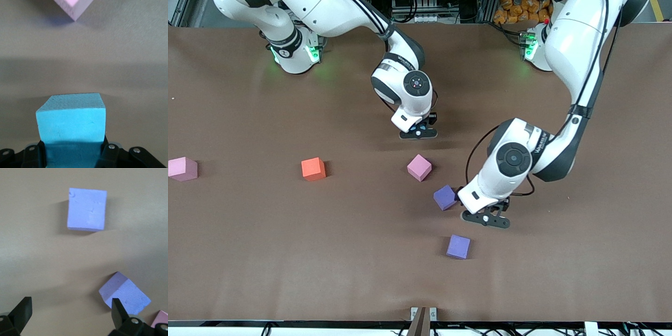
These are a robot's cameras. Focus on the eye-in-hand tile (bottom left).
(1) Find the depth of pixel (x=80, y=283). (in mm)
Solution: About 285 millimetres
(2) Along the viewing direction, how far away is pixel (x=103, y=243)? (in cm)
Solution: About 28.2 centimetres
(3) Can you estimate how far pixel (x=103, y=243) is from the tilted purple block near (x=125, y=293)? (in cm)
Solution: About 10.5 centimetres
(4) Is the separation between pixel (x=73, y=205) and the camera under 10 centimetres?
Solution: Nope
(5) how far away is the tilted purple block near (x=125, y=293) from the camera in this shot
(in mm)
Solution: About 230 millimetres
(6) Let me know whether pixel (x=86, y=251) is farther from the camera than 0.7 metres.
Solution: Nope
